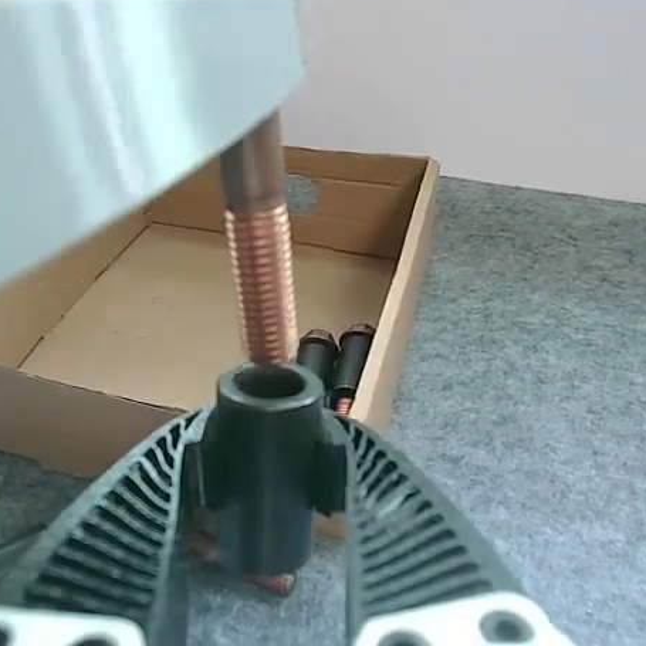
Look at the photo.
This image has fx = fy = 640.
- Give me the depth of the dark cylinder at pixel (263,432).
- about 10.6cm
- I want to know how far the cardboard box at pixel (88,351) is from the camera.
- about 33.0cm
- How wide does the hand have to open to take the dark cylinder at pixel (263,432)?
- about 1.8cm
